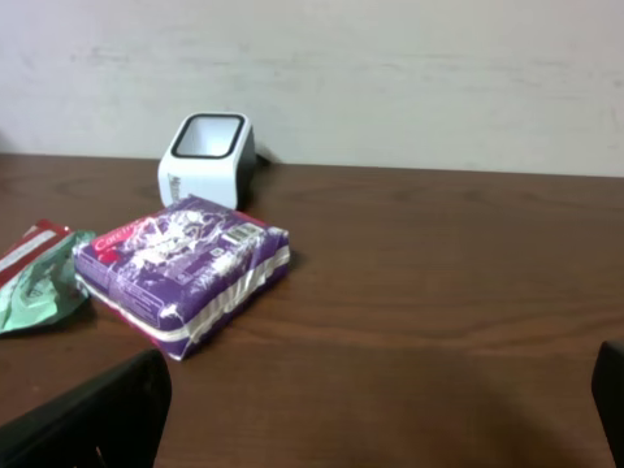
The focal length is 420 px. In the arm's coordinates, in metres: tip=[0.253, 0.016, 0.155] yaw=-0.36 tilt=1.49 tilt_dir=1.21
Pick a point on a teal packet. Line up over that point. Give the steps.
Teal packet: at (24, 294)
Where the gripper would land: below the image
Offset right in the image ≈ -0.256 m
Offset up in the image ≈ 0.176 m
Image right, in the arm's axes = (cos(yaw), sin(yaw)) = (cos(-0.36), sin(-0.36)) = (0.936, -0.352)
Image up, in the arm's axes = (-sin(yaw), cos(yaw)) = (0.352, 0.936)
Move = offset right × image right + offset up × image up = -0.256 × (0.936, -0.352) + 0.176 × (0.352, 0.936) = (-0.178, 0.255) m
Target = tip + move = (0.253, 0.016) + (-0.178, 0.255) = (0.075, 0.271) m
Length of the move = √((-0.178)² + 0.255²) = 0.311 m
Lined up already (within 0.02 m)? 0.311 ≥ 0.02, so no
